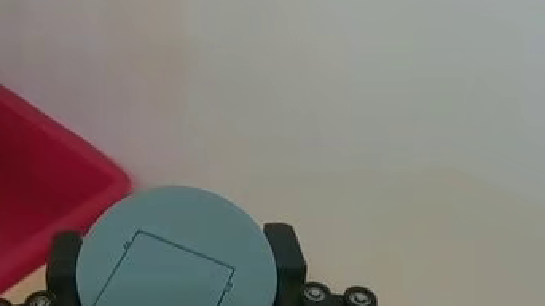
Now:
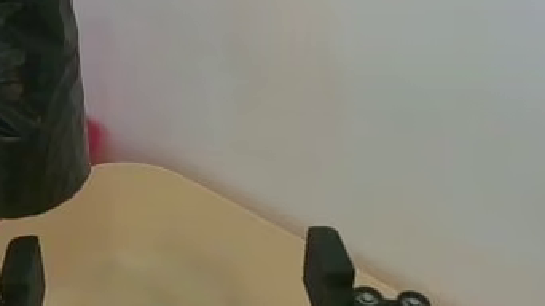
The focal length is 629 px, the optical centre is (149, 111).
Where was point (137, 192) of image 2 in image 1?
hidden
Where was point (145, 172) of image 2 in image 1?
hidden
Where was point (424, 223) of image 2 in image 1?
[448, 298]
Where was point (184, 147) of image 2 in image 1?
hidden
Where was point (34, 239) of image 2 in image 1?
moved
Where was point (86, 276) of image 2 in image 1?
out of view
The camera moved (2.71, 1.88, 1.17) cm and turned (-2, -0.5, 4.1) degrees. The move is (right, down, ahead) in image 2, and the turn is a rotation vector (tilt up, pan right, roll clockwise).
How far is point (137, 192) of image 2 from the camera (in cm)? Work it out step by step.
In image 1: hidden, so can't triangulate
Depth by eye ≈ 38.8 cm
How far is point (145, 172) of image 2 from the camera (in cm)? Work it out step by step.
In image 1: hidden, so can't triangulate
Depth by eye ≈ 38.3 cm
